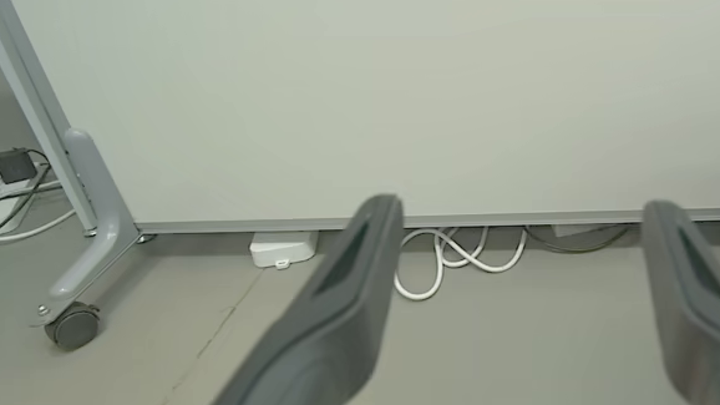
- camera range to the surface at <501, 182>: 80.7 cm
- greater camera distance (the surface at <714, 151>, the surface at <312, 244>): the surface at <312, 244>
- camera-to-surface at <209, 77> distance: 85.4 cm
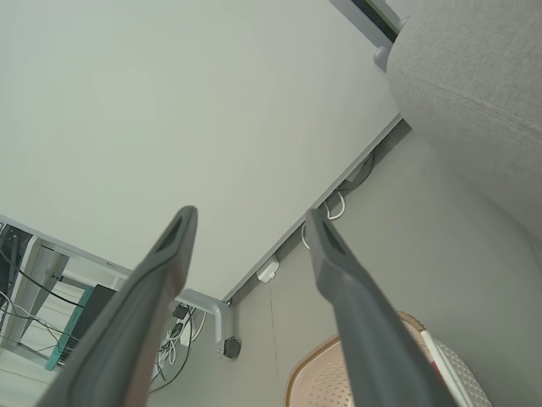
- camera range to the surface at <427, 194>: 64.4 cm
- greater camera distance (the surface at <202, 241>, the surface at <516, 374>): the surface at <202, 241>
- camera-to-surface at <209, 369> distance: 103.7 cm
